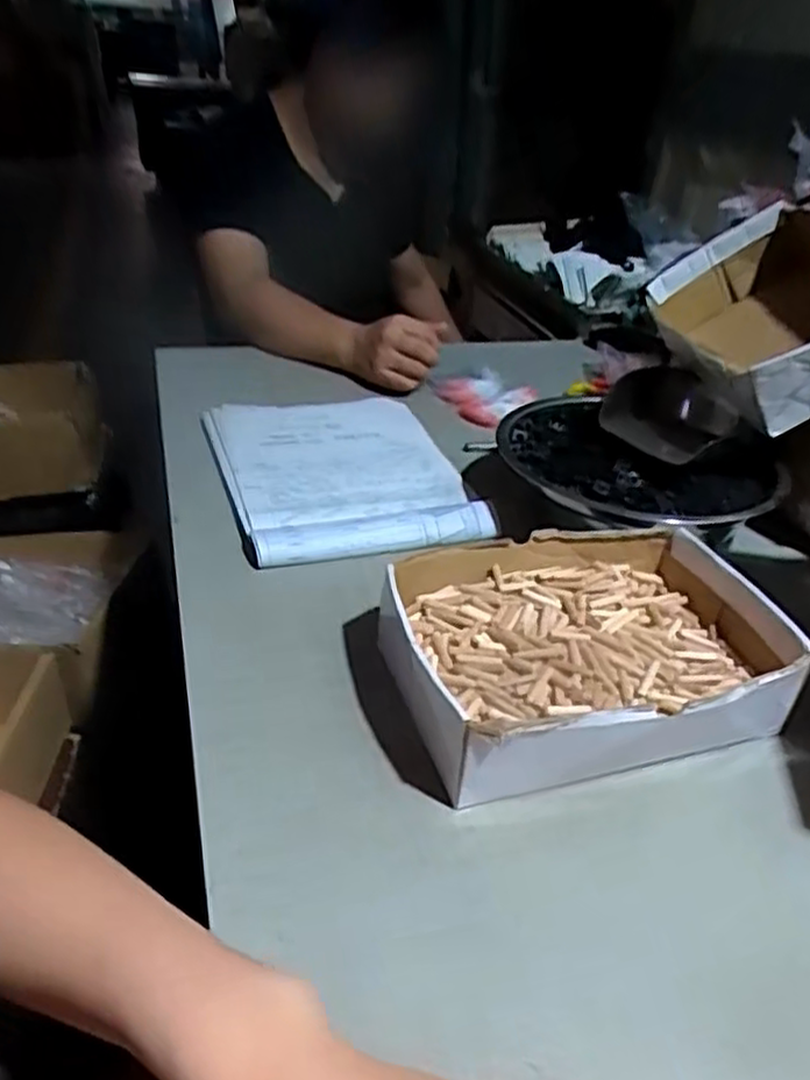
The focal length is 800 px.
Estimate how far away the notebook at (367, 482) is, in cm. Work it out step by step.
Edge pixels: (241, 532), (484, 502)
Physical size ≈ 23.5 cm
Size in pixels = sqrt((484 - 241)^2 + (532 - 502)^2) = 245 px
Depth = focal length * physical size / size in pixels = 800 * 23.5 / 245 = 76.7 cm
